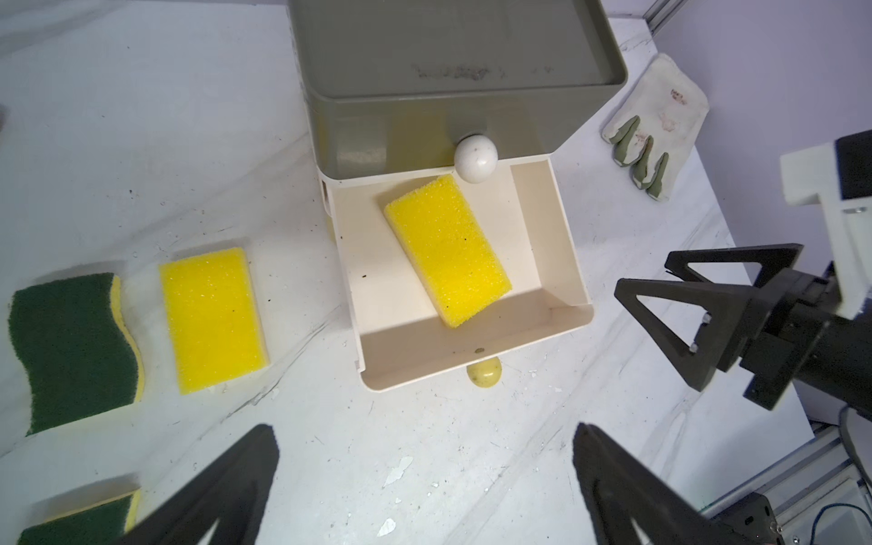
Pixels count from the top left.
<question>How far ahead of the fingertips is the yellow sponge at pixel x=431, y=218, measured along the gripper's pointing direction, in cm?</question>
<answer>I'd say 19.9 cm.</answer>
